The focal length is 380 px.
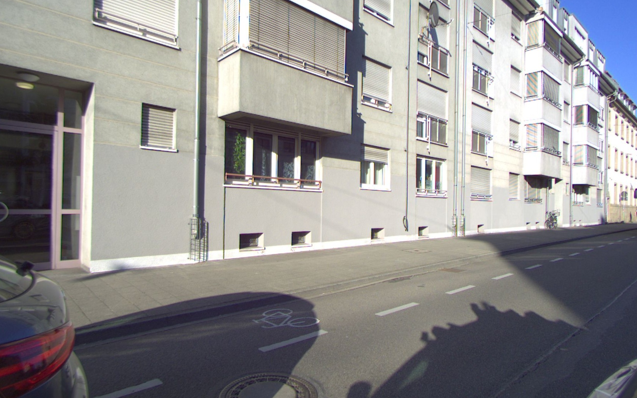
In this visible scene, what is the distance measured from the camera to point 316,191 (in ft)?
34.8

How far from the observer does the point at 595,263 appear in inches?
395

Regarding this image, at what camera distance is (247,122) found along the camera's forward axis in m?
9.08

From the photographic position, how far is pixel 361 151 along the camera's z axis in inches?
477

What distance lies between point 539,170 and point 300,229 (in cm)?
1661

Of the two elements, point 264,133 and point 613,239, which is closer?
point 264,133

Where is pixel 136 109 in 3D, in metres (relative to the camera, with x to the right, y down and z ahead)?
(-3.53, -1.67, 7.22)

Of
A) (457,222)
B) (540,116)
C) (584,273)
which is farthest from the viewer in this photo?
(540,116)

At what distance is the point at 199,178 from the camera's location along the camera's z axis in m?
8.07

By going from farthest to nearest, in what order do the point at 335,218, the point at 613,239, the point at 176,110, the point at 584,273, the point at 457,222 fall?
the point at 613,239, the point at 457,222, the point at 335,218, the point at 584,273, the point at 176,110

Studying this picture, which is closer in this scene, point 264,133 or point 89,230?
point 89,230

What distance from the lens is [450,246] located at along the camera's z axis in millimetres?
12053

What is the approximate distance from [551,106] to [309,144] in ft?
56.7

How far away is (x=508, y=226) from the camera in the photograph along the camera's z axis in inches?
783

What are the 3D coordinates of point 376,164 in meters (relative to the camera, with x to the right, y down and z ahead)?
(1.94, -1.14, 13.10)

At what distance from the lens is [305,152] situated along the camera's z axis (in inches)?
425

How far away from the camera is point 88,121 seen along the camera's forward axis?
7.10 meters

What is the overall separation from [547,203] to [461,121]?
11.6 metres

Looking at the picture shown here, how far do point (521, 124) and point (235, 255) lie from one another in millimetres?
18748

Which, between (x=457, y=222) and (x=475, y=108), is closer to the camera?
(x=457, y=222)

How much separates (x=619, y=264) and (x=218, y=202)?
10.0 metres

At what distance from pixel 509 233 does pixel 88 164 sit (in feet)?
54.5

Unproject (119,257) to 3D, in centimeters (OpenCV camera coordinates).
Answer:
(-376, 106, 701)
